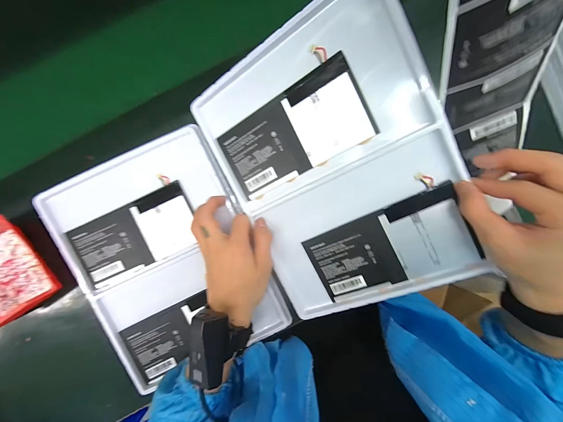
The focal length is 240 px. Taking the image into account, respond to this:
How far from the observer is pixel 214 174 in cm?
34.3

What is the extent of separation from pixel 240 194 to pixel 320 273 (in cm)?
14.6

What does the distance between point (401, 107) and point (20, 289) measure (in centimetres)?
54.2

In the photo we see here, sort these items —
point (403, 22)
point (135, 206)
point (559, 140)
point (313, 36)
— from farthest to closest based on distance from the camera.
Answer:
point (559, 140), point (135, 206), point (313, 36), point (403, 22)

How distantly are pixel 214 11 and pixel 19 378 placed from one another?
79.1 cm

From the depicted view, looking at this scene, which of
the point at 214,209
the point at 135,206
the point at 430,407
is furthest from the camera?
the point at 135,206

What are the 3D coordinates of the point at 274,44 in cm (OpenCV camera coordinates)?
(-0.7, -17.9, 26.2)

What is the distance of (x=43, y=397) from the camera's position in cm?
46.3

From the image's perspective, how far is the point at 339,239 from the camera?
29.8cm

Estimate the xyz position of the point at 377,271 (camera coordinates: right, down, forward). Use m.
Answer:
(0.116, 0.072, 0.293)

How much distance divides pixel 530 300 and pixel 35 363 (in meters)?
0.761

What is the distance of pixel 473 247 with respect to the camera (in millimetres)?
255

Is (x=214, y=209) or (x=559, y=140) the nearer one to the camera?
(x=214, y=209)

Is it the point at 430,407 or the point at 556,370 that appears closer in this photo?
the point at 430,407

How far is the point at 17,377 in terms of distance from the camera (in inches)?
17.22

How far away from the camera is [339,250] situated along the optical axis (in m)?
0.301

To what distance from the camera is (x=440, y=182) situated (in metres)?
0.252

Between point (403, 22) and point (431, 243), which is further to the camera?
point (431, 243)

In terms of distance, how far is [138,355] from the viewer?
14.11 inches

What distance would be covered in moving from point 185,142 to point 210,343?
253 millimetres

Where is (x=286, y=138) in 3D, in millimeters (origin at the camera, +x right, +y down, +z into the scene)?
(6, -85, 286)

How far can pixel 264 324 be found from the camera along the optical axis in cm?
36.7

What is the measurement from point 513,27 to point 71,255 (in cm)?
52.0
